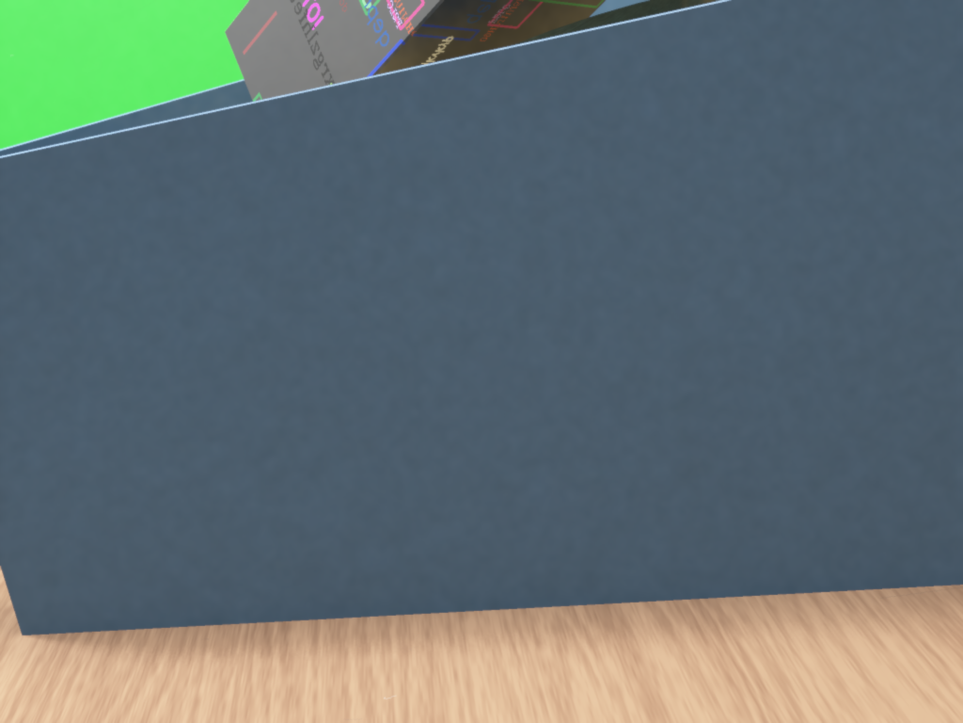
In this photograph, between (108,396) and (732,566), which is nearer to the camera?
(732,566)

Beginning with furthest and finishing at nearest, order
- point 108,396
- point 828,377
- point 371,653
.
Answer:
point 108,396, point 371,653, point 828,377

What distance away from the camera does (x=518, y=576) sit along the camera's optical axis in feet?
1.733

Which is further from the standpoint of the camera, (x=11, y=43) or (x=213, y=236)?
(x=11, y=43)

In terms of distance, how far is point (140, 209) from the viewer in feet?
1.783

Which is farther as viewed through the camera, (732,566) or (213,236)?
(213,236)

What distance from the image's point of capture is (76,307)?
22.26 inches

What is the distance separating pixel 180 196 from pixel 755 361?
0.623 ft

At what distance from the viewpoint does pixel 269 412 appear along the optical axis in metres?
0.547

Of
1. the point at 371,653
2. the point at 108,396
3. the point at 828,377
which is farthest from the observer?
the point at 108,396

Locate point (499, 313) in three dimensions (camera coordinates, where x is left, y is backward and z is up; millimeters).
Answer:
(-5, -503, 14)

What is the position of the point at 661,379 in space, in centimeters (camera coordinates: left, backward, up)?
(-5.2, -48.9, -0.5)

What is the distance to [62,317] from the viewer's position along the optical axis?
56.9 cm

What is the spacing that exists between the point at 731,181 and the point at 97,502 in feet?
0.839

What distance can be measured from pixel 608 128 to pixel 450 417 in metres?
0.105

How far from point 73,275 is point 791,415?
0.242 metres

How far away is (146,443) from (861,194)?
0.256 m

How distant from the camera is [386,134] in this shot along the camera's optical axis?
0.501 metres

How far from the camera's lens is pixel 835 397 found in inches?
18.50

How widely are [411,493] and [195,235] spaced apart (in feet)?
0.351

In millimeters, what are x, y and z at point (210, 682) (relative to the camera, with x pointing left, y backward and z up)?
(85, -532, -101)

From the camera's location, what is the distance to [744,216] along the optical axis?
0.465 metres

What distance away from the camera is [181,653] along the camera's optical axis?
563mm
